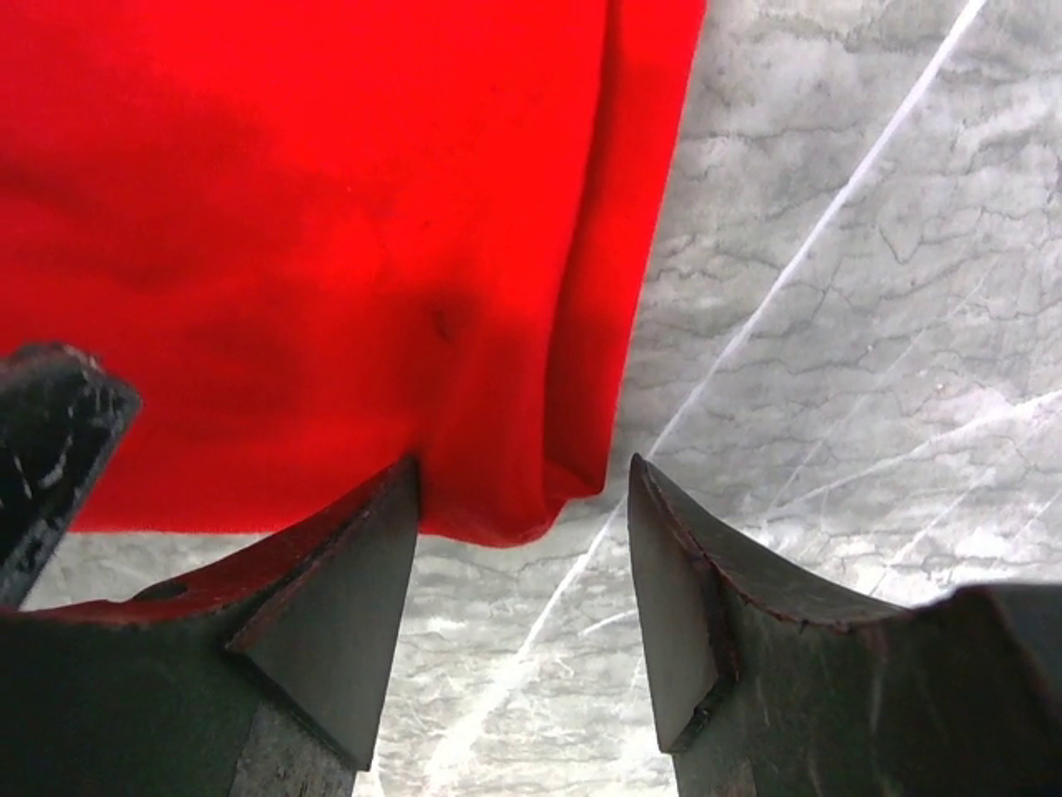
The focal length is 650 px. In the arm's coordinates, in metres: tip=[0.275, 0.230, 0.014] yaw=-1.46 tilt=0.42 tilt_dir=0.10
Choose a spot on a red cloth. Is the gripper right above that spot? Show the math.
Red cloth: pixel (349, 228)
Going straight down, the gripper lands at: (520, 476)
Gap right in the picture ≈ -0.031 m
Gap up in the picture ≈ 0.057 m
Picture right, in the arm's axes = (cos(yaw), sin(yaw)) = (cos(-1.46), sin(-1.46)) = (0.111, -0.994)
Picture up, in the arm's axes = (-sin(yaw), cos(yaw)) = (0.994, 0.111)
Move = gap right × picture right + gap up × picture up = -0.031 × (0.111, -0.994) + 0.057 × (0.994, 0.111) = (0.053, 0.037) m
Target = tip + move = (0.275, 0.230) + (0.053, 0.037) = (0.328, 0.267) m
Distance to move = √(0.053² + 0.037²) = 0.065 m
Lined up (within 0.02 m)? 0.065 ≥ 0.02, so no
